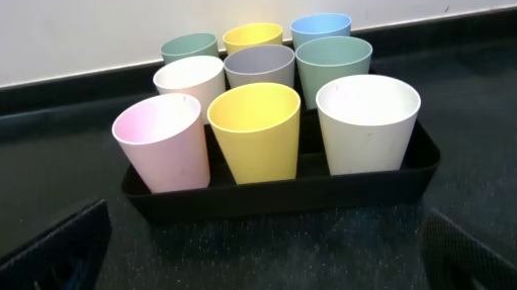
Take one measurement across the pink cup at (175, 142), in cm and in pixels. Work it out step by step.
True span: about 7.1 cm
Opposite edges: (123, 149), (205, 138)
Span in pixels = sqrt((205 - 123)^2 + (149 - 138)^2) = 83 px
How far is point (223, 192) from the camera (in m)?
0.273
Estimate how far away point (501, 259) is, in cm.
6.2
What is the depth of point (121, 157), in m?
0.397
